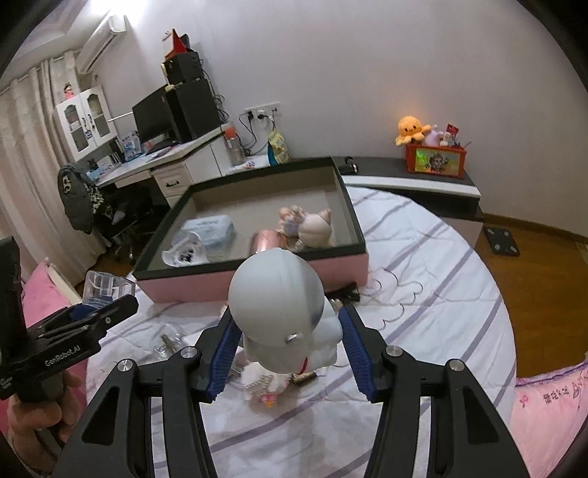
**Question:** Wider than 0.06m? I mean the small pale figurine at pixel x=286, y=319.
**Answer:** Nope.

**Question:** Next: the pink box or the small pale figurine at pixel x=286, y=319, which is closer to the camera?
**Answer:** The small pale figurine.

